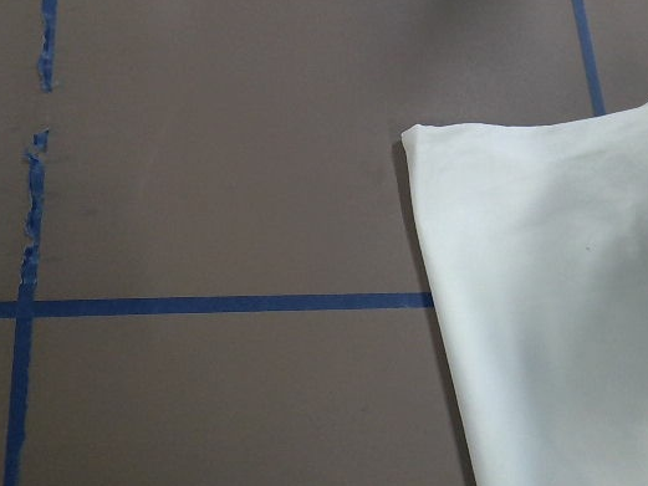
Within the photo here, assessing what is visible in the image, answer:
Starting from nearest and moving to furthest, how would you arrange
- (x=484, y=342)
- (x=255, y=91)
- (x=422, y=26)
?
(x=484, y=342) → (x=255, y=91) → (x=422, y=26)

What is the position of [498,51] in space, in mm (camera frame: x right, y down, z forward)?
(130, -143, 439)

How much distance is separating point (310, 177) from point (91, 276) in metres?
0.151

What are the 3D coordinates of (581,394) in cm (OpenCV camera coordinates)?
(16.3, 9.6, 36.9)

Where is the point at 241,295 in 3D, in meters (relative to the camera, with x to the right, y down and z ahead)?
(-0.051, 0.032, 0.357)

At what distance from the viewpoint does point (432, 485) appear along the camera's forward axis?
13.53 inches

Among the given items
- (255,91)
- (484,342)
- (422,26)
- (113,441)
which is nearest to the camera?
(113,441)

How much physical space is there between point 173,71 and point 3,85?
0.108 metres

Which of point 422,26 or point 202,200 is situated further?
point 422,26

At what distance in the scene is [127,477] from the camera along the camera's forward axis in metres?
0.318

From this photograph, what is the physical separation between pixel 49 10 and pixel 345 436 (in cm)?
34.0

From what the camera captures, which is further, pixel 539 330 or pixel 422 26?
pixel 422 26

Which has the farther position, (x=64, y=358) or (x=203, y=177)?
(x=203, y=177)

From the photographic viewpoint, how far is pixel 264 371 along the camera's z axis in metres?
0.346

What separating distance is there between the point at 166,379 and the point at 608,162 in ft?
1.096

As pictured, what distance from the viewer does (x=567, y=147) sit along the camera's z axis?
1.359 feet

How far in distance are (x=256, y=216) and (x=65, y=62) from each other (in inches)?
6.43

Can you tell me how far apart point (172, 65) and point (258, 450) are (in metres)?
0.256

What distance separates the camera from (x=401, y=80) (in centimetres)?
41.8

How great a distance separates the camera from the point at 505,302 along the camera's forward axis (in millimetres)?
378

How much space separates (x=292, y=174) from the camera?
1.259ft

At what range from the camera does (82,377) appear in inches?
12.94

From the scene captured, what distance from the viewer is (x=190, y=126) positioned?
38.2cm
